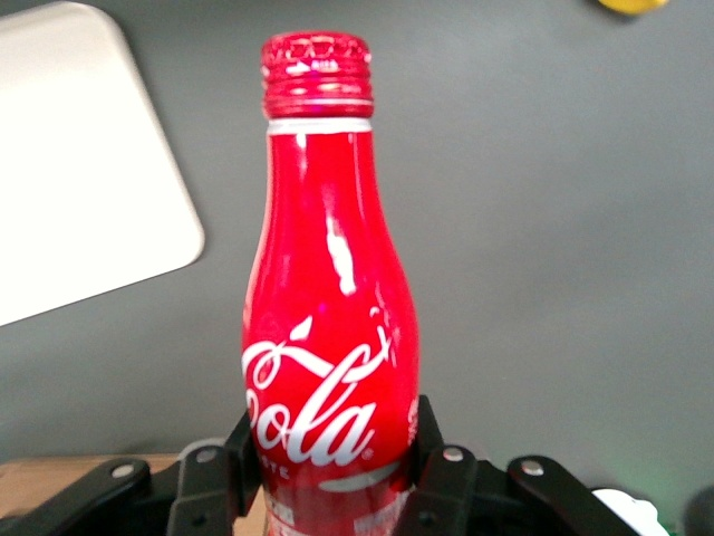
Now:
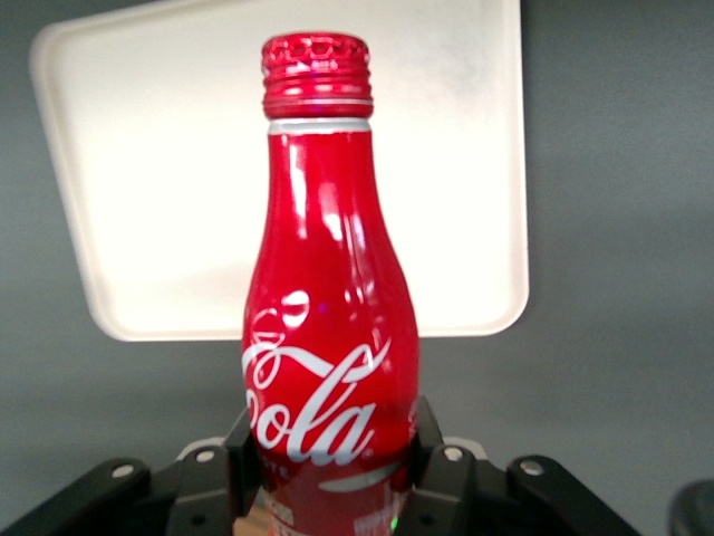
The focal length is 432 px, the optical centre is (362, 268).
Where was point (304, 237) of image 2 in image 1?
moved
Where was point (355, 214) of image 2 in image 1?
moved
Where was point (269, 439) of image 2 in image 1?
moved
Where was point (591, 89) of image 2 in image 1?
[199, 91]
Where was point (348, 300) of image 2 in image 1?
moved
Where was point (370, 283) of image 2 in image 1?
moved
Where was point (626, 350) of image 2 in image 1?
hidden
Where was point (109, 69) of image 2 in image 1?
out of view
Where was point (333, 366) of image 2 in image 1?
moved
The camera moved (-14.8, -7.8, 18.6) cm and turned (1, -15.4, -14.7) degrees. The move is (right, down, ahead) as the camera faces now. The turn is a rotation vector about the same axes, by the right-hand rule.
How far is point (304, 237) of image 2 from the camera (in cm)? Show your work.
In image 1: it moved, so can't triangulate
Depth ≈ 9.9 cm
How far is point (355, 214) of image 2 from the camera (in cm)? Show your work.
In image 1: it moved, so can't triangulate
Depth ≈ 10.0 cm
